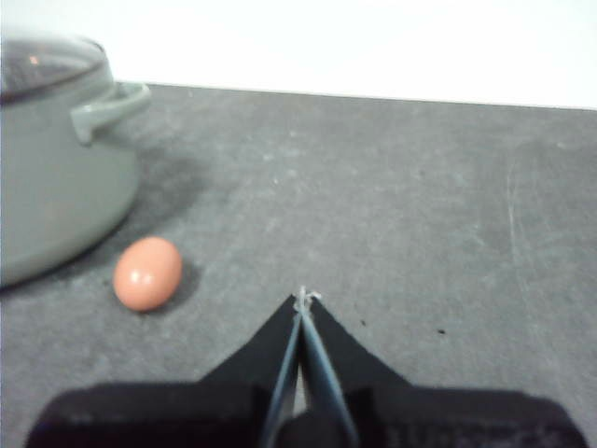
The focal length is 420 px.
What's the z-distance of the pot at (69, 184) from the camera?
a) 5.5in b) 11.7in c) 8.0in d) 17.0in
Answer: b
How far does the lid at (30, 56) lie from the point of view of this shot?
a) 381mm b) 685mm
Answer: a
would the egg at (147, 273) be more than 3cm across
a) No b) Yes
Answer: b
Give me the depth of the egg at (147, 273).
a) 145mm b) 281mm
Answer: b
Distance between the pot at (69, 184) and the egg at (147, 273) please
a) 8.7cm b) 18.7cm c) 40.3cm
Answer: a
